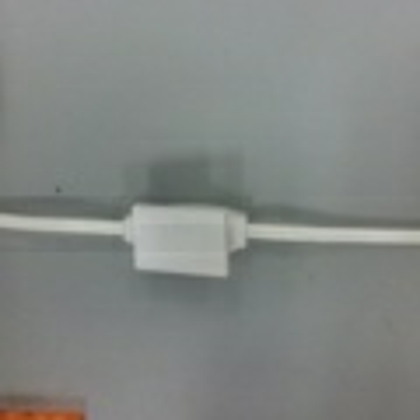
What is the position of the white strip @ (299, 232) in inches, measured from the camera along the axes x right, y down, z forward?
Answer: (1.3, 0.1, 9.8)
